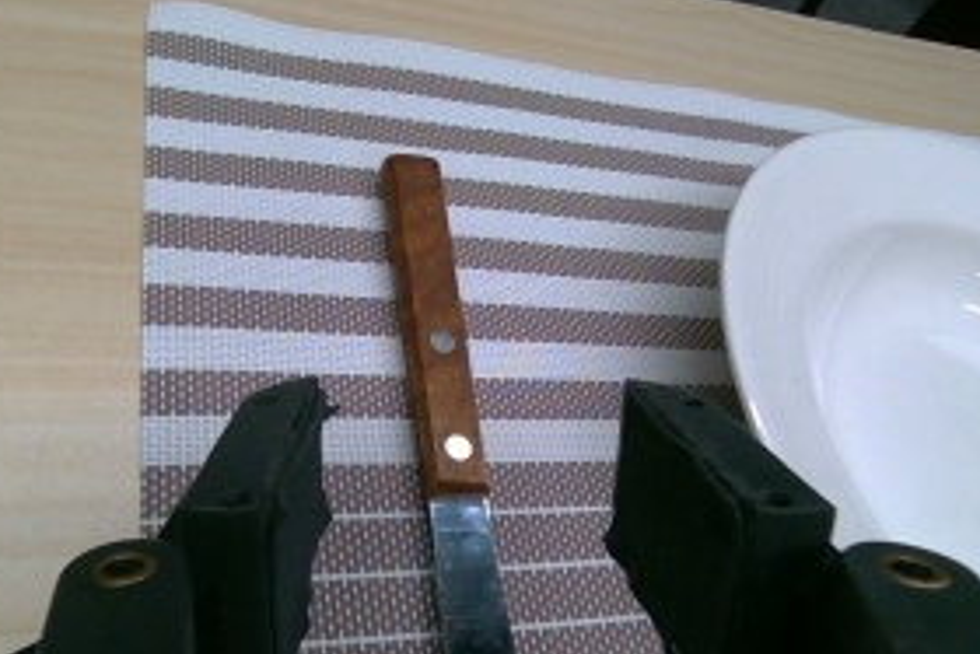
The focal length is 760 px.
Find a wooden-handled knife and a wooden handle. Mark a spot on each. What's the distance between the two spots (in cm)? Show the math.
Wooden-handled knife: pixel (442, 438), depth ≈ 16.5 cm
Wooden handle: pixel (432, 320), depth ≈ 18.1 cm
Offset in the image plane ≈ 2.8 cm
Depth offset = 18.1 − 16.5 = 1.6 cm
Distance = √(offset in the image plane² + depth offset²) = √(2.8² + 1.6²) = 3.2 cm
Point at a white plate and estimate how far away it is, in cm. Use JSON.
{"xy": [936, 288], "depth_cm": 22.9}
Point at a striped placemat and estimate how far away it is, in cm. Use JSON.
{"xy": [596, 166], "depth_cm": 24.1}
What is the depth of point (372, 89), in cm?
23.1
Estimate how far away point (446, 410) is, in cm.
16.9
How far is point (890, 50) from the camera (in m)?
0.346
